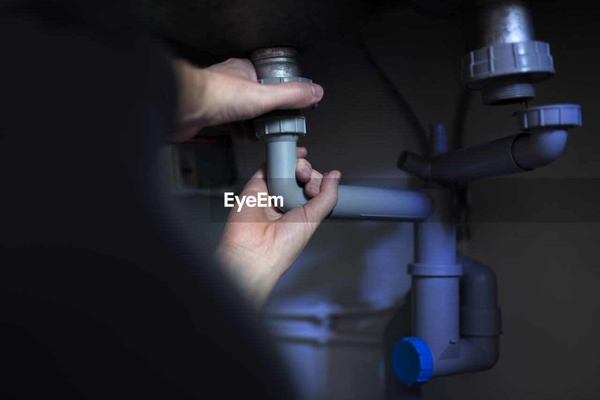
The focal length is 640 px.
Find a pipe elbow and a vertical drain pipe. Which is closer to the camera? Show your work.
Pipe elbow: pixel (539, 147), depth ≈ 62.2 cm
Vertical drain pipe: pixel (442, 299), depth ≈ 77.3 cm
Compare the depths: 62.2 < 77.3
Closer: pipe elbow
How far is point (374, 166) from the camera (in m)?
0.950
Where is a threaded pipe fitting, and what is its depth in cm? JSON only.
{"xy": [507, 93], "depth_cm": 61.1}
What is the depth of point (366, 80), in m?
0.946
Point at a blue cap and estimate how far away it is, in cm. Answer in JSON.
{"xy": [412, 361], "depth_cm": 74.9}
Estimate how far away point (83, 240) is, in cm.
37.5
